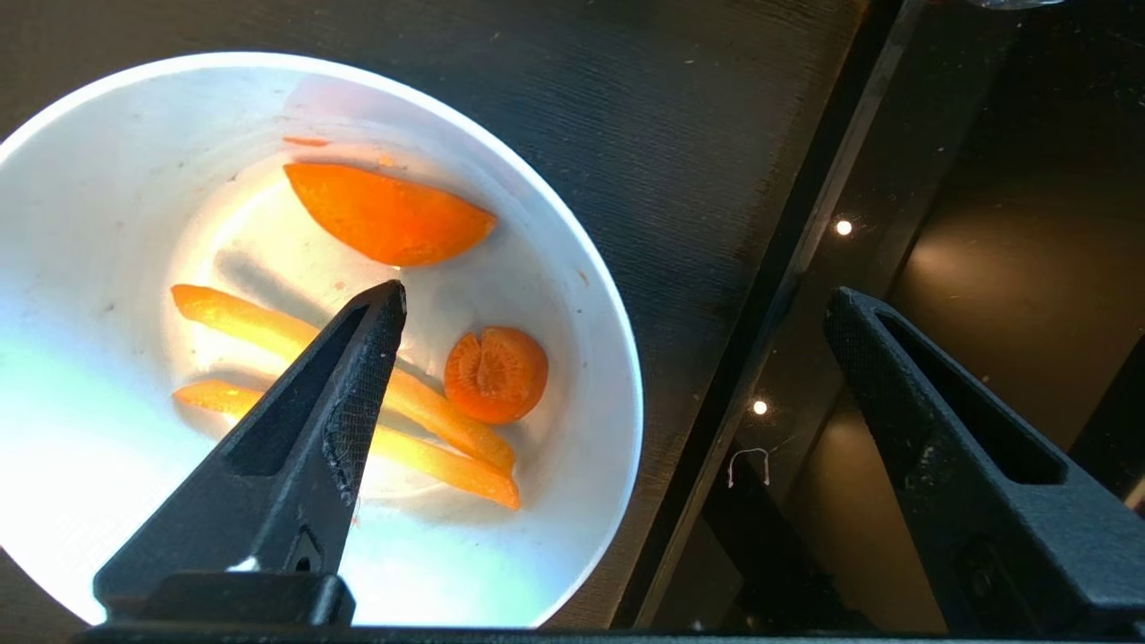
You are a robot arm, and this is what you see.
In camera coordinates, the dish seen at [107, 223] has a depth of 11.2 cm.
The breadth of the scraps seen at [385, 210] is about 2.0 cm.
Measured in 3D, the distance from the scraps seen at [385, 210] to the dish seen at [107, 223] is 5.3 cm.
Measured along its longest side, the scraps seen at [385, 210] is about 4.2 cm.
